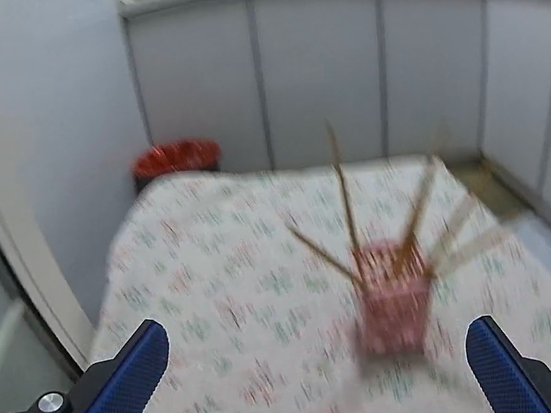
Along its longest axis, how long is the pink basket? about 0.119m
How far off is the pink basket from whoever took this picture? about 0.339m
